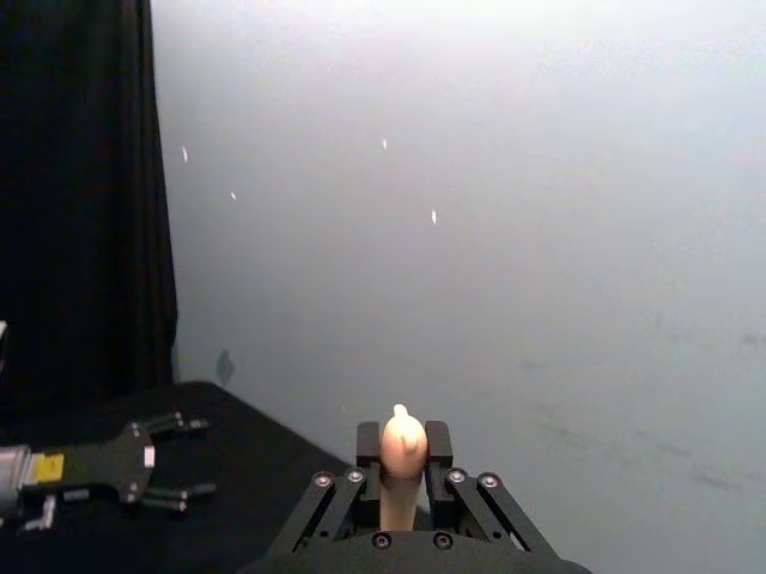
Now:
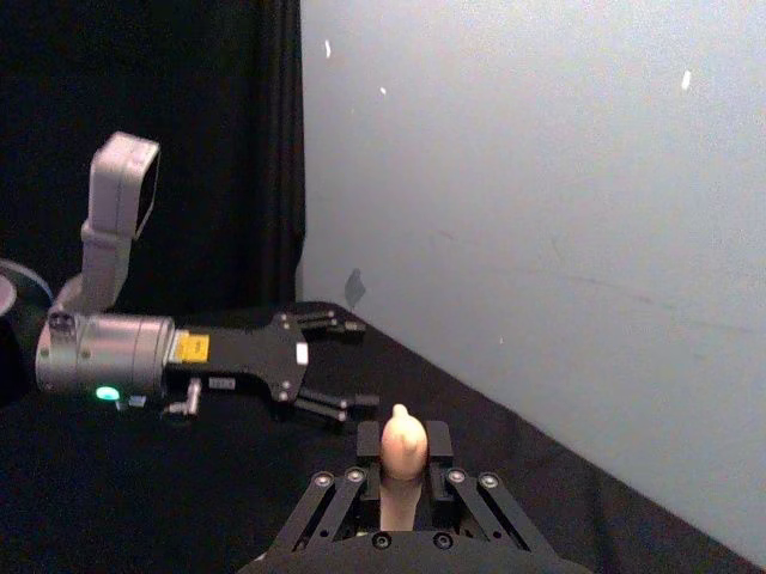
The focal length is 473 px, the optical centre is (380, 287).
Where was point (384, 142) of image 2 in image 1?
[239, 241]
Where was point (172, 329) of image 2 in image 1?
[28, 454]
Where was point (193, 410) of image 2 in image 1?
[48, 525]
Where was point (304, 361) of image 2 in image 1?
[151, 463]
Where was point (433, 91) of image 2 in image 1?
[273, 203]
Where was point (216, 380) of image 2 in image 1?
[70, 493]
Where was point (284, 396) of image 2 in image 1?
[131, 497]
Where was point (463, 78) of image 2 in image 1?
[294, 195]
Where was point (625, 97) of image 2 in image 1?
[401, 224]
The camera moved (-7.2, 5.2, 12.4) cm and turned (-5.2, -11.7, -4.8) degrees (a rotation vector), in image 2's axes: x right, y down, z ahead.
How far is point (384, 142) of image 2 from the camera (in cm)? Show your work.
Match in image 1: (239, 241)
Lens distortion: small
Corrected for the turn = (239, 241) rotated by (5.2, 11.7, 4.8) degrees = (344, 192)
Disparity in y = 192 - 142 = 50 px
Pixels from centre = 192 - 287 = -95 px
Depth = (focal length * move down - pixels from centre * move ahead) / disparity = (473 * 5.2 - (-95) * 12.4) / 50 = (2459.6 - (-1178)) / 50 = 3637.6 / 50 = 72.8 cm
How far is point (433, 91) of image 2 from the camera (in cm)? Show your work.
Match in image 1: (273, 203)
Lens distortion: small
Corrected for the turn = (273, 203) rotated by (5.2, 11.7, 4.8) degrees = (379, 156)
Disparity in y = 156 - 91 = 65 px
Pixels from centre = 156 - 287 = -131 px
Depth = (focal length * move down - pixels from centre * move ahead) / disparity = (473 * 5.2 - (-131) * 12.4) / 65 = (2459.6 - (-1624.4)) / 65 = 4084 / 65 = 62.8 cm
